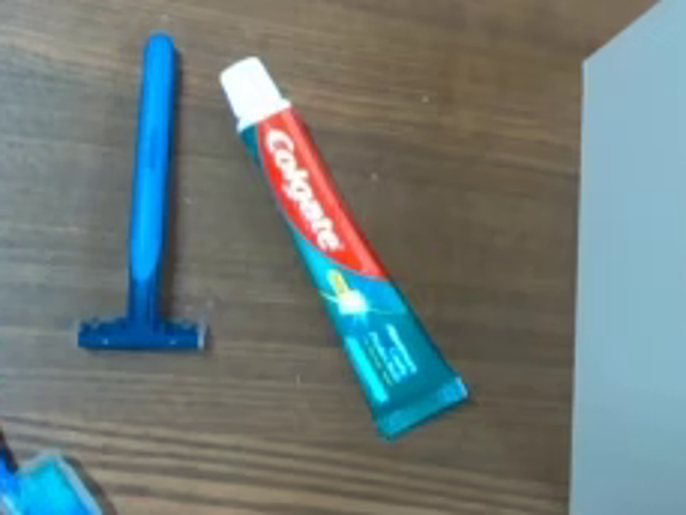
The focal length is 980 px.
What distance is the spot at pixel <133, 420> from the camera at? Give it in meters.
0.348m

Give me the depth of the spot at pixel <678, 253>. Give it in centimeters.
30.0cm

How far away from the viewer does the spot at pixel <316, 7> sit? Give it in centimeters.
37.9cm

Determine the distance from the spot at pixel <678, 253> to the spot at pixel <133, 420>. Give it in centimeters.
19.2cm

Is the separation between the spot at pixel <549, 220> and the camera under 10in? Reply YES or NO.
NO

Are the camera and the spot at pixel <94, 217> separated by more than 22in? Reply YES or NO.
NO

